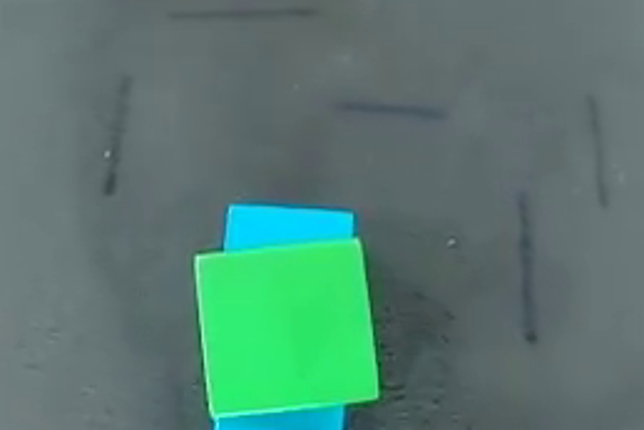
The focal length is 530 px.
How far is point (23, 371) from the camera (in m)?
0.152
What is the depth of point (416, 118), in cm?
15.4
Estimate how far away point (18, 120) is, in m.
0.165
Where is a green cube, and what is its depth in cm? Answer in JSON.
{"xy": [284, 309], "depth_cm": 9.3}
